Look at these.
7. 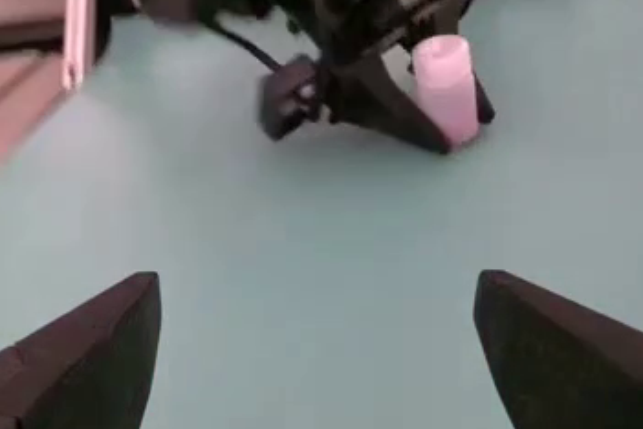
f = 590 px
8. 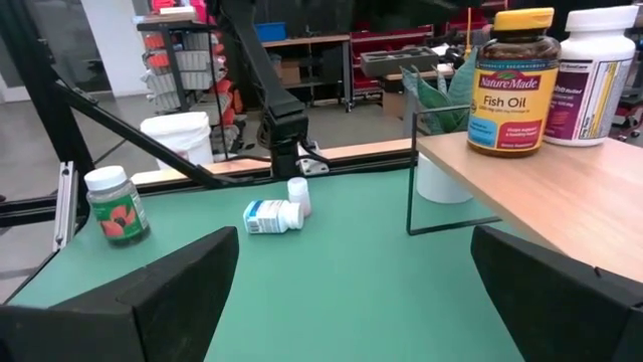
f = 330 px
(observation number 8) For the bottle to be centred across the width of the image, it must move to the left.
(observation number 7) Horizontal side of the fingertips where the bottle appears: right
